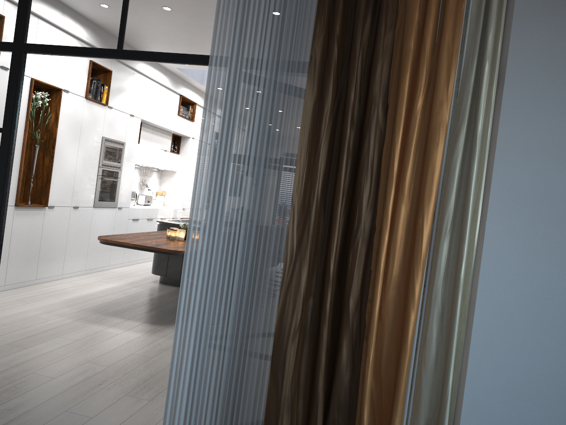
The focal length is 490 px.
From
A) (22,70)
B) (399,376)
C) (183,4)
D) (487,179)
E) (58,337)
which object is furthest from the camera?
(58,337)

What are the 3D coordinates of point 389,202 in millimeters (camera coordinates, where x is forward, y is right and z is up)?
(2119, 460, -14)

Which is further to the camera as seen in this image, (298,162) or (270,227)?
(270,227)

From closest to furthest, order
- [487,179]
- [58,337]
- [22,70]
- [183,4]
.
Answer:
[487,179] → [183,4] → [22,70] → [58,337]

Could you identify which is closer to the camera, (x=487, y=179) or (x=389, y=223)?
(x=389, y=223)

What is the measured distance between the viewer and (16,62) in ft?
9.72

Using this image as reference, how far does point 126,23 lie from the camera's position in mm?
2824

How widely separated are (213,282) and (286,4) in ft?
4.59

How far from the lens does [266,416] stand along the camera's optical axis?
83.2 inches

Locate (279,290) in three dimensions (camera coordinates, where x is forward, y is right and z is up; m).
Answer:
(2.31, -0.01, -0.43)

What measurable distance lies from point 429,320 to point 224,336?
0.96 m

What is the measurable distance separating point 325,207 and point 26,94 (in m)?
4.58

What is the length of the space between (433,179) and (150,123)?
6.98 m

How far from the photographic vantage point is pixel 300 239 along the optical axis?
85.1 inches

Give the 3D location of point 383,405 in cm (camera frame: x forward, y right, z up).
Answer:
(214, 44, -90)

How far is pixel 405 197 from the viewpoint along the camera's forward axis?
7.07 ft

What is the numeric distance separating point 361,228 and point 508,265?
2.18 ft

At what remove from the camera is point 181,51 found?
2.74 meters

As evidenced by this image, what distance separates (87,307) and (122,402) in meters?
2.33

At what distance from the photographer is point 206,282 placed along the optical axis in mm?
2393

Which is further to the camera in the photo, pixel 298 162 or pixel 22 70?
pixel 22 70

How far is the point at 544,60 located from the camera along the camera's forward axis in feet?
7.00

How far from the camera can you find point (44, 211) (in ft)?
19.5
